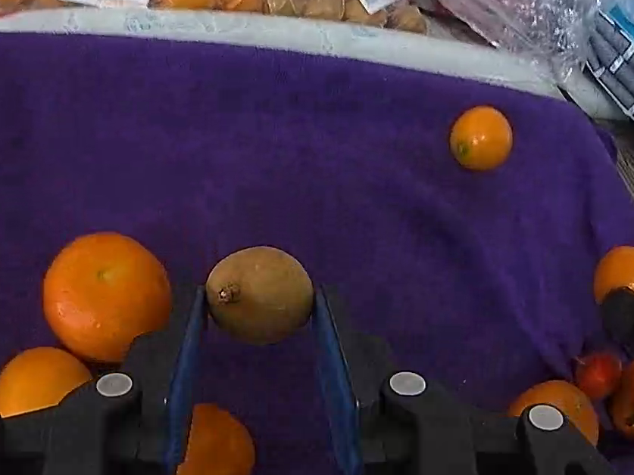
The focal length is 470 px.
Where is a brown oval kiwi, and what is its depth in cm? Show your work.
Location: (259, 295)
Edge pixels: (216, 323), (302, 266)
Size in the image = sqrt((302 - 216)**2 + (323 - 266)**2) = 103 px
Physical size ~ 2.5 cm
Distance = focal length * physical size / size in the image = 470 * 2.5 / 103 = 11.4 cm
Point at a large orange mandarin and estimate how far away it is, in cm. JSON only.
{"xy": [105, 295], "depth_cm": 12.2}
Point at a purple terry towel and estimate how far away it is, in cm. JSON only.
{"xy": [266, 145], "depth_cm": 20.2}
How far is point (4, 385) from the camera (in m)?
0.101
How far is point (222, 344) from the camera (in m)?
0.148
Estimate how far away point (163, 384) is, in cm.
7.8
